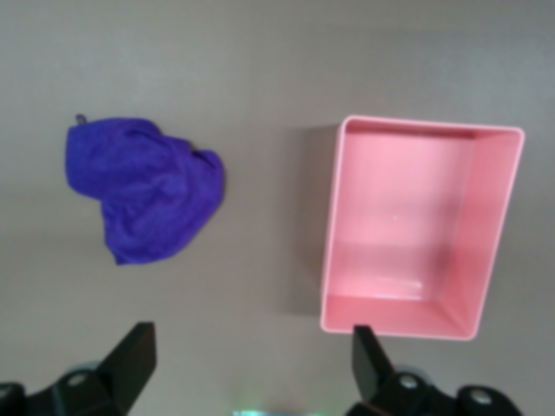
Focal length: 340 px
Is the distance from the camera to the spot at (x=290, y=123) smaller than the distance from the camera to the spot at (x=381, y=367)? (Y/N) N
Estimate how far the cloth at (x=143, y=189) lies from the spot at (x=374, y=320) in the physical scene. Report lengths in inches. 17.2 inches
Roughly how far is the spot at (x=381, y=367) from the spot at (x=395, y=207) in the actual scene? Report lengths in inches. 19.0 inches
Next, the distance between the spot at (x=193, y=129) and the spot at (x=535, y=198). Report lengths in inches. 22.9 inches
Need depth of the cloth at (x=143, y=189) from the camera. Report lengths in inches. 21.7 inches
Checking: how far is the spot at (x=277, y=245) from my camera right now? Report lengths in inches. 23.2 inches
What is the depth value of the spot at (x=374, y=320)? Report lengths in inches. 21.7 inches
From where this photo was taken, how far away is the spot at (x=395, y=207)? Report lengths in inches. 22.3 inches
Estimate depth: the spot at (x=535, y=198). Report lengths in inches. 22.0 inches
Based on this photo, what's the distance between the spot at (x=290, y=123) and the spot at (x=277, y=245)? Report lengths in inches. 8.2 inches
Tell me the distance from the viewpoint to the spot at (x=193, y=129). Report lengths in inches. 21.3 inches
